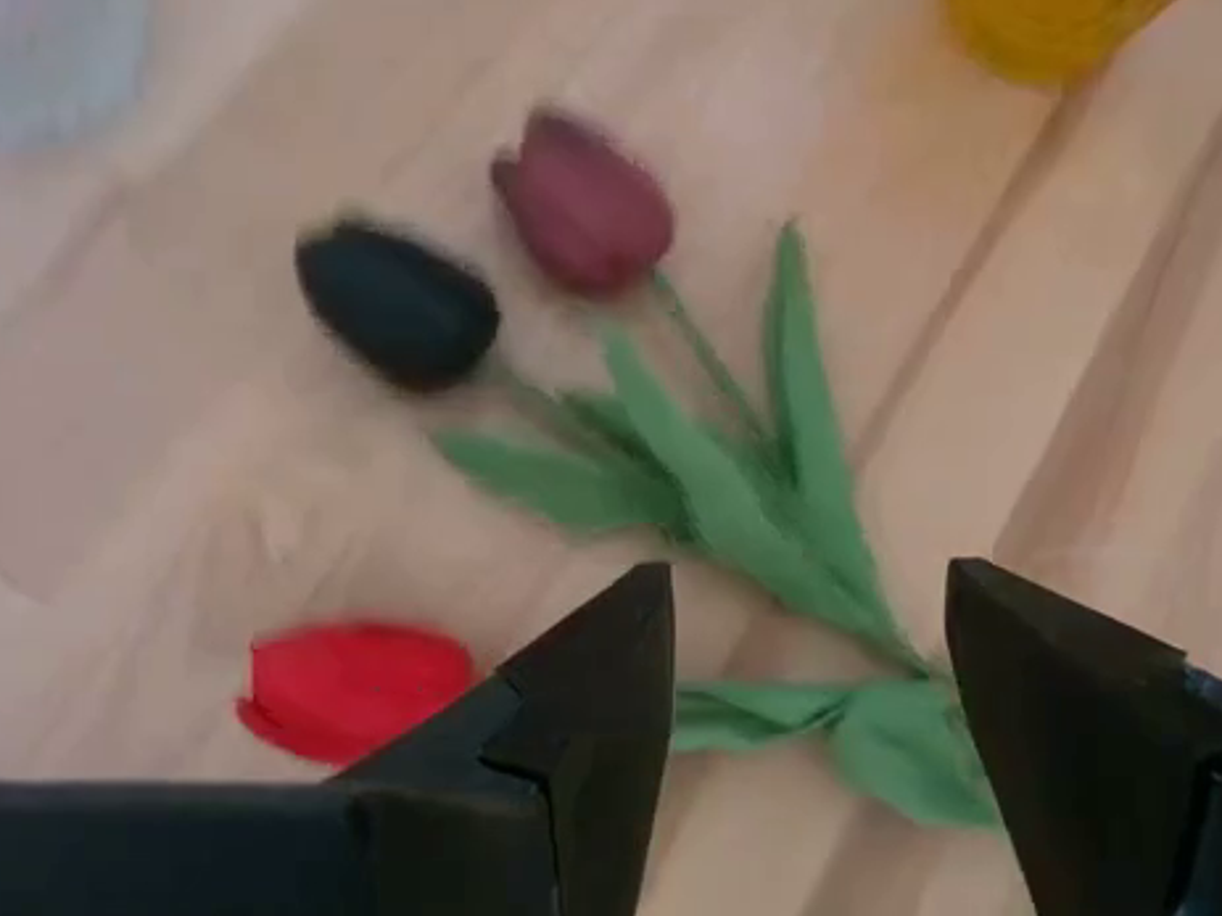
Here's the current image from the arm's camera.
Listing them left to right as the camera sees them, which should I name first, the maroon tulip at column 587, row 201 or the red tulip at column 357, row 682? the red tulip
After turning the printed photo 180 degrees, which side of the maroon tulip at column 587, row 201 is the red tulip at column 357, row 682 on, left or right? right
